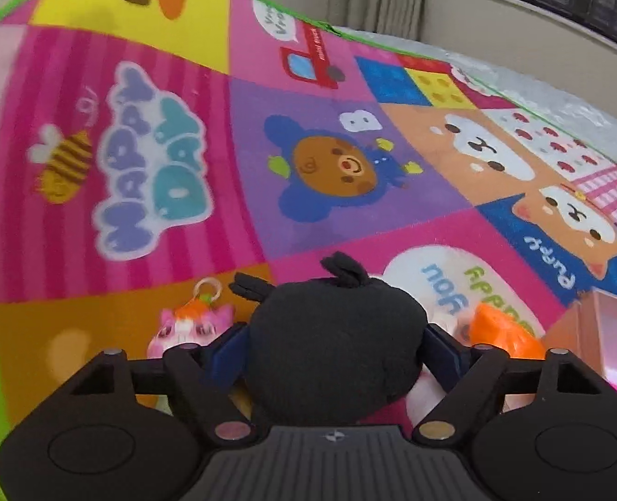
sensor-to-pink box at (x=609, y=318) distance:
14 cm
depth reading for the small pink-and-teal squishy keychain at (x=186, y=333):
16 cm
the orange toy at (x=502, y=333) distance from viewpoint:
17 cm
depth at the round black plush toy at (x=334, y=341):
12 cm
distance between the round black plush toy at (x=334, y=341) and the pink box at (x=609, y=318):
17 cm
